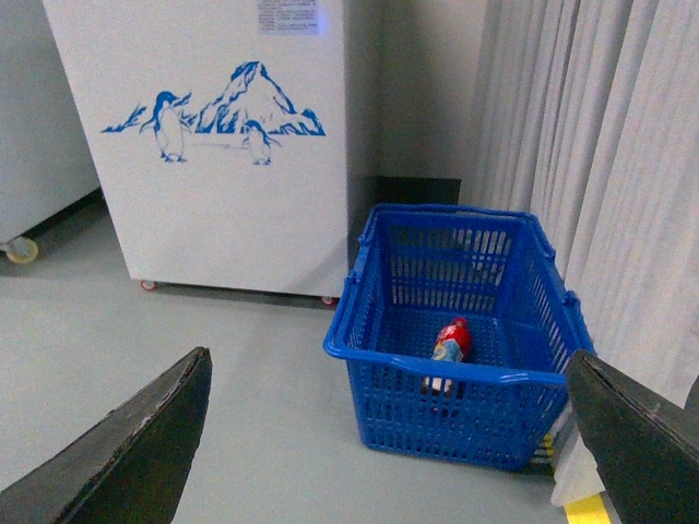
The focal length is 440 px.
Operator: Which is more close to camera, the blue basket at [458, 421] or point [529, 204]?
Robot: The blue basket at [458, 421].
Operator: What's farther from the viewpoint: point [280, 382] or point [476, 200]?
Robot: Point [476, 200].
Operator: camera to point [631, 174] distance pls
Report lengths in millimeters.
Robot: Roughly 489 millimeters.
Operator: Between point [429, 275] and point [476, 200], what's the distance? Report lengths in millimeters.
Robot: Roughly 356 millimeters.
